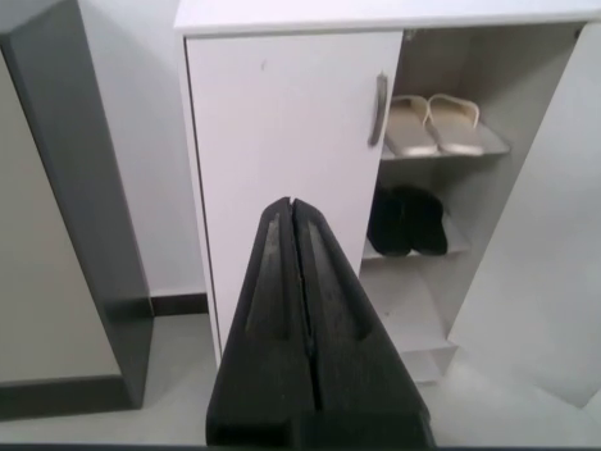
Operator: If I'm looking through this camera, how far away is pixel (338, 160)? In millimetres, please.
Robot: around 588 millimetres
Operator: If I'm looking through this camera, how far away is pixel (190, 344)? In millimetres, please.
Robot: around 1016 millimetres
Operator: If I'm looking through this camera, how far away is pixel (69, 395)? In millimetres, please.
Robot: around 859 millimetres
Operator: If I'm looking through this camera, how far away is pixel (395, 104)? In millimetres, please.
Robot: around 737 millimetres
